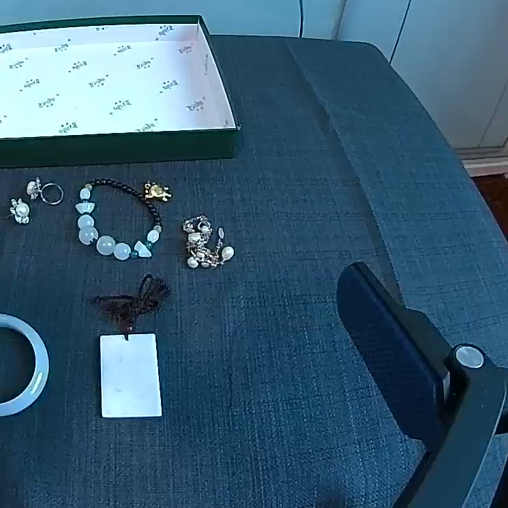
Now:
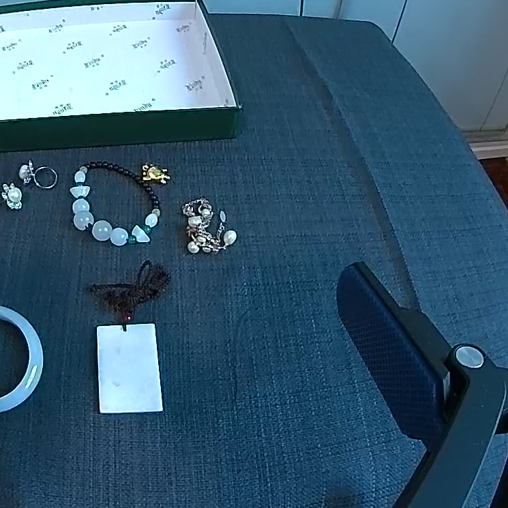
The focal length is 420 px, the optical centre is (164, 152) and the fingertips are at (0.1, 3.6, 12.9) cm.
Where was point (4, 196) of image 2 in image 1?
[12, 211]
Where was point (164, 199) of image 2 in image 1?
[165, 216]
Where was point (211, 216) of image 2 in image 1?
[210, 232]
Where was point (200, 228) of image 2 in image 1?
[199, 244]
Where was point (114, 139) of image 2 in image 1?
[117, 158]
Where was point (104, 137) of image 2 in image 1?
[108, 155]
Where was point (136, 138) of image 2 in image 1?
[139, 157]
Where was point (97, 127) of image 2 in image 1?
[101, 145]
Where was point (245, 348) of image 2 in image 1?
[240, 358]
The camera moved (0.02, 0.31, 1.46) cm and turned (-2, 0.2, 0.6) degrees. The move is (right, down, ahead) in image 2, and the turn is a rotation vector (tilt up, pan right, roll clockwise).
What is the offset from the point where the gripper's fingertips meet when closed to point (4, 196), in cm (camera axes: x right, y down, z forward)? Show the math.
Match in image 1: (12, 211)
Lens distortion: small
Corrected for the turn = (12, 211) rotated by (2, -0.2, -0.6) degrees = (12, 198)
Disparity in x = 12 - 4 = 8 px, too small to triangulate
Depth ≈ 28.6 cm
Right of the camera ≈ -11.5 cm
Down from the camera ≈ 3.2 cm
From the fingertips = (right, down, depth) - fingertips = (-11.5, 3.2, 28.6) - (0.1, 3.6, 12.9) = (-11.6, -0.4, 15.7) cm
Is that point where the fingertips would close? no
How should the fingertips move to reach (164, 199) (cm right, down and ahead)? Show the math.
Match in image 1: (165, 216)
Lens distortion: small
Corrected for the turn = (165, 216) rotated by (2, -0.2, -0.6) degrees = (164, 201)
Disparity in y = 201 - 199 = 2 px, too small to triangulate
Depth ≈ 30.5 cm
Right of the camera = (x - centre x) · depth / focal length = (164 - 164) · 30.5 / 420 = 0.0 cm
Down from the camera = (y - centre y) · depth / focal length = (199 - 152) · 30.5 / 420 = 3.4 cm
From the fingertips = (right, down, depth) - fingertips = (0.0, 3.4, 30.5) - (0.1, 3.6, 12.9) = (-0.1, -0.2, 17.6) cm
Is that point where the fingertips would close? no
